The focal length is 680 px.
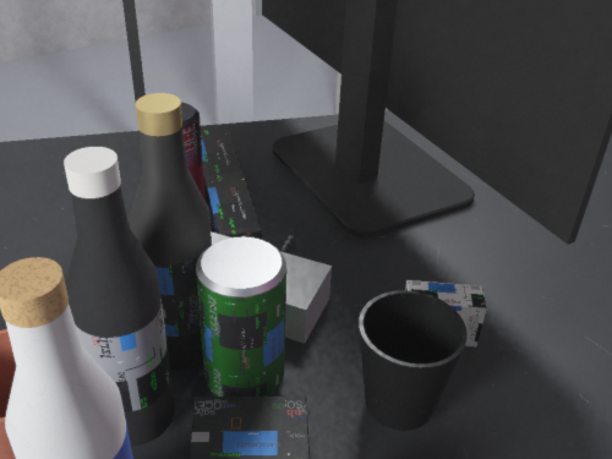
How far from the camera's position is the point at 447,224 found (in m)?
0.745

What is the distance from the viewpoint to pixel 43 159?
2.708 feet

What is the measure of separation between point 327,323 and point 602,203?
1.249ft

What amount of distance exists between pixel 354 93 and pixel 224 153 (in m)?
0.163

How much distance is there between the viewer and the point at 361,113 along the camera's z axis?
0.740m

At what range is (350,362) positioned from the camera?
1.907 ft

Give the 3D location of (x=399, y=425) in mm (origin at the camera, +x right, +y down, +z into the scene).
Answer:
(71, 149, 523)

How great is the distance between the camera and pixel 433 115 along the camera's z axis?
2.199ft

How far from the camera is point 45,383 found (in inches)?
12.93

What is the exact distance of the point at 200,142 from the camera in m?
0.665

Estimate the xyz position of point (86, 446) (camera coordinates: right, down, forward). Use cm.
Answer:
(-11.2, 11.0, 34.6)

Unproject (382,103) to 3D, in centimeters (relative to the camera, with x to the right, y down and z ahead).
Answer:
(8.3, -13.6, 73.5)

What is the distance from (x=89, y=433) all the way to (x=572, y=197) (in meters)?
0.395

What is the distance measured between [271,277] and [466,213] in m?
0.353

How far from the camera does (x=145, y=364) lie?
464 mm

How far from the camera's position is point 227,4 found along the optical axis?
2149 millimetres
